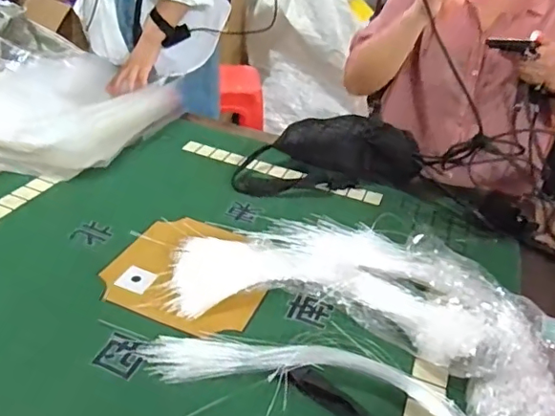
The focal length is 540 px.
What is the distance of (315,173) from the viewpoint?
100.4 cm

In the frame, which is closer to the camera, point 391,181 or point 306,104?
point 391,181

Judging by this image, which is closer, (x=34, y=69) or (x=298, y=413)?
(x=298, y=413)

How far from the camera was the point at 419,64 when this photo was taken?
1.190m

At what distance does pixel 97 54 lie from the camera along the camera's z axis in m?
1.290

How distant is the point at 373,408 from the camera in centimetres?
59.9

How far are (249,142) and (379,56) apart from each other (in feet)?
1.063

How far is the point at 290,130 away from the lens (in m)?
1.041

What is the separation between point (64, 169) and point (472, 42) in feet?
2.785

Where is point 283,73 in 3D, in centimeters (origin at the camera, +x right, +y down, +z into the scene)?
(2.8, -65.7, 258.1)

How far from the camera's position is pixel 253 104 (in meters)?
1.913

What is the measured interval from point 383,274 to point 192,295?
26.5cm

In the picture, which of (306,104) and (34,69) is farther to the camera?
(306,104)

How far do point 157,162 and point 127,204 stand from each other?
0.139 metres

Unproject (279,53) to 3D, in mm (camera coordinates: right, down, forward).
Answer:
(9, -750, 2561)

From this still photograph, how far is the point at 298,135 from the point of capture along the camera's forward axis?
103.7cm

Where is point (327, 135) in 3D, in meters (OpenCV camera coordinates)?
(0.095, -0.140, 1.030)

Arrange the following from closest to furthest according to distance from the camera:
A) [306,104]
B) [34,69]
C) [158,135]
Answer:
[158,135], [34,69], [306,104]

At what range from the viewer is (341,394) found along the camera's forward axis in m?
0.605

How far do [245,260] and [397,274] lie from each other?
0.698 feet

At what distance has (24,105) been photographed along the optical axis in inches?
47.10

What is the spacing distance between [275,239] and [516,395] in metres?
0.348

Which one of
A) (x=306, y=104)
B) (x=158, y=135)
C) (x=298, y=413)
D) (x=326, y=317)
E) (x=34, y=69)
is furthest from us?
(x=306, y=104)
